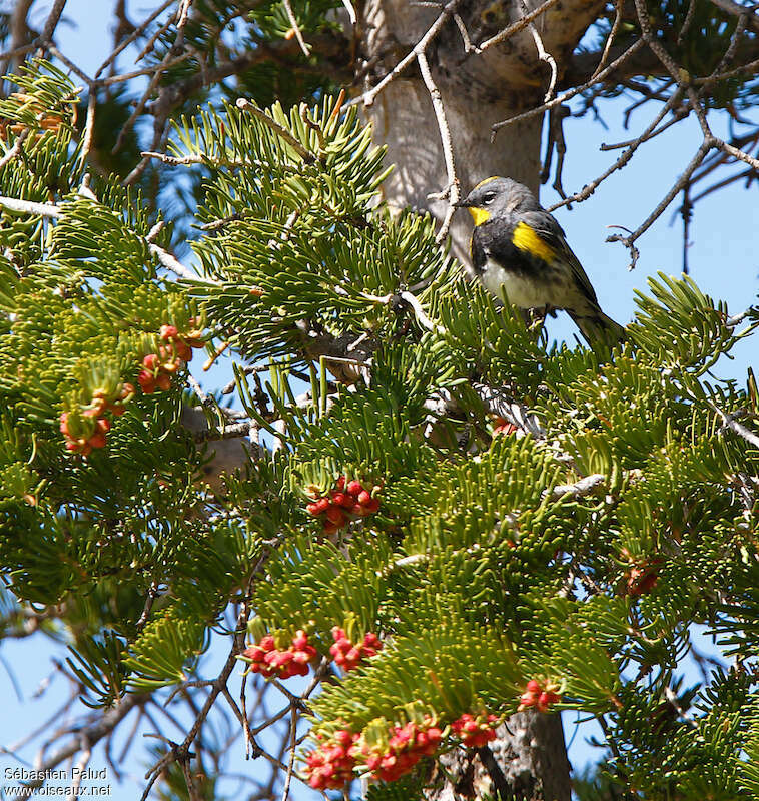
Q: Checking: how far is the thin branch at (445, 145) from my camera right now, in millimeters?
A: 724mm
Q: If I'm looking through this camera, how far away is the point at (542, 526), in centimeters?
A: 59.9cm
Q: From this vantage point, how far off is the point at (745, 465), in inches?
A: 23.8in
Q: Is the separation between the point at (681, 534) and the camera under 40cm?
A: no
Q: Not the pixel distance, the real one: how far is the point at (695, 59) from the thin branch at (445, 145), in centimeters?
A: 33.4cm
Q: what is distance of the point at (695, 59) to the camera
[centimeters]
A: 98.0cm
